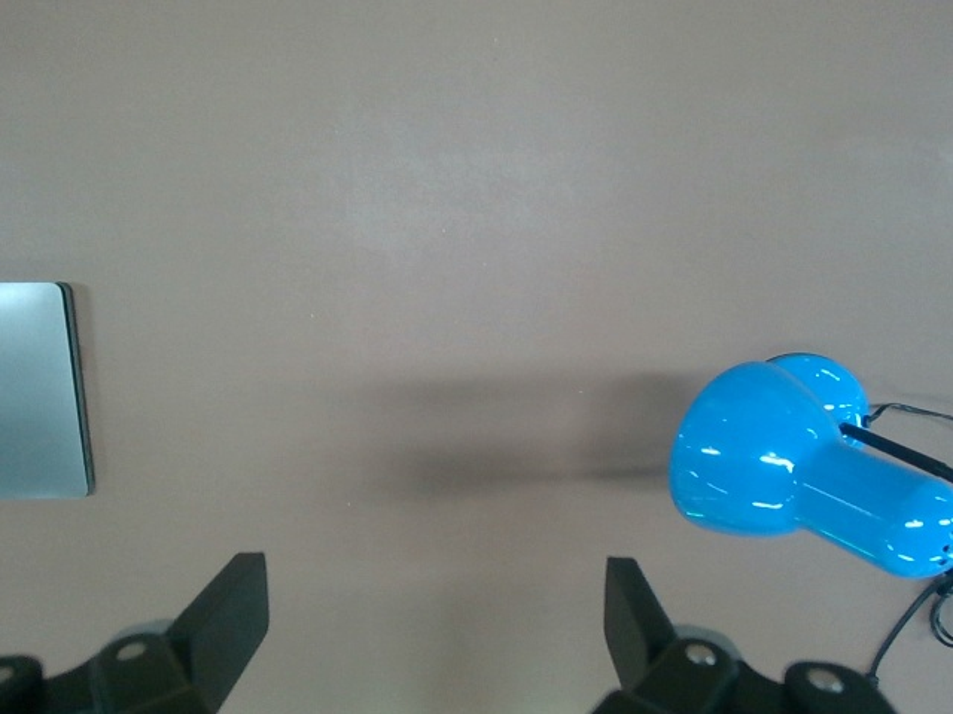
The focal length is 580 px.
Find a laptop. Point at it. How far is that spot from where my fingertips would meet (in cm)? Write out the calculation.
Where the fingertips would meet: at (442, 568), depth ≈ 16.4 cm
Laptop: at (39, 391), depth ≈ 54.6 cm
Forward = object depth − fingertip depth = 54.6 − 16.4 = 38.2 cm
Right of the fingertips ≈ -41.1 cm
Down from the fingertips ≈ -2.8 cm
Straight-line distance = √(forward² + right² + down²) = √(38.2² + (-41.1)² + (-2.8)²) = 56.2 cm
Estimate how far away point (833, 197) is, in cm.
53.8
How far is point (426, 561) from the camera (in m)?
0.588
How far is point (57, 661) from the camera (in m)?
0.600
